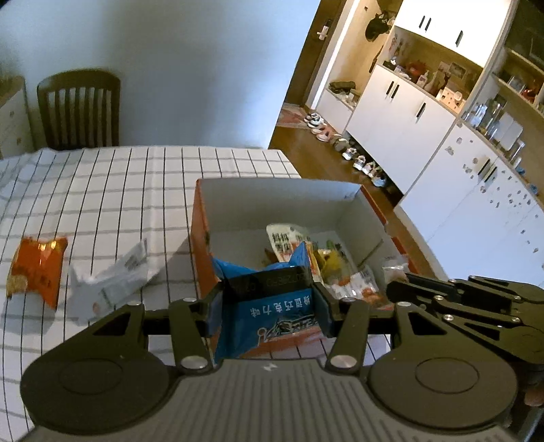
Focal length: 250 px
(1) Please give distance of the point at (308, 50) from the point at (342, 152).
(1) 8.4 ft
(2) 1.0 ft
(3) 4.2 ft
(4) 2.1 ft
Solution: (3)
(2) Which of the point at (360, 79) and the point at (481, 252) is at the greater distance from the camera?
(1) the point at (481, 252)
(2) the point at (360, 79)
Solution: (2)
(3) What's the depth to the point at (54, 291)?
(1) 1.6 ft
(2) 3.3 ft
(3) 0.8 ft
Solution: (3)
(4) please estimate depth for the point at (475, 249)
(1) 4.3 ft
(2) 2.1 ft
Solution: (1)
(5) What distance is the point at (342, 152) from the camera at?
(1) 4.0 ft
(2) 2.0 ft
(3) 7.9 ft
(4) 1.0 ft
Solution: (3)
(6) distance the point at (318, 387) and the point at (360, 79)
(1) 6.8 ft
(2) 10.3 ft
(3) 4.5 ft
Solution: (2)
